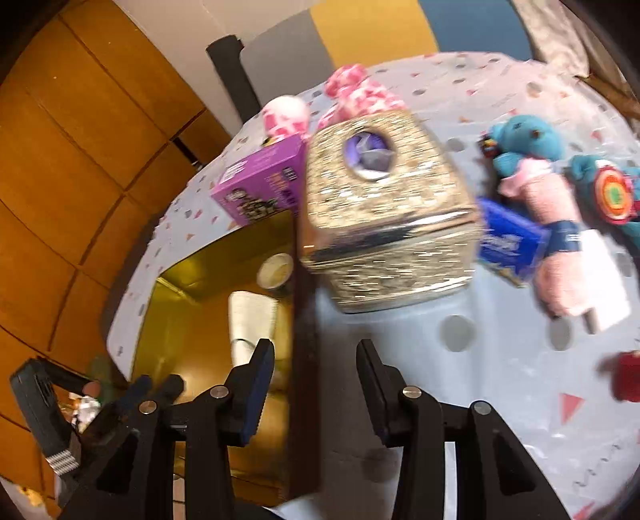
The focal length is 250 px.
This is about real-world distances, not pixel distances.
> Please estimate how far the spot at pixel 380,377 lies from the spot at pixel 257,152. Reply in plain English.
~25.2 cm
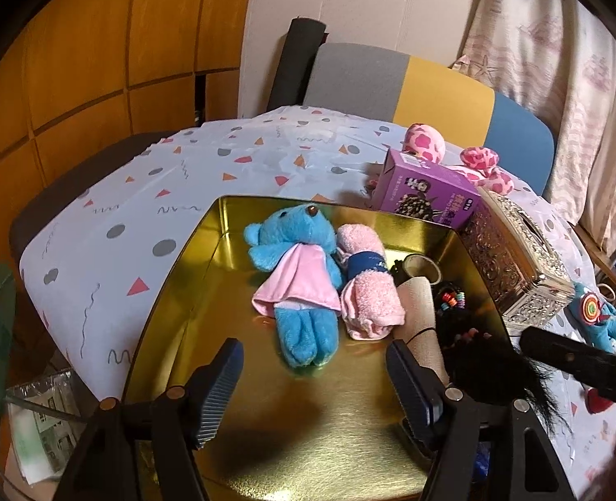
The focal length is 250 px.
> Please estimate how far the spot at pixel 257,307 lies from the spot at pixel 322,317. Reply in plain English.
~5.7 cm
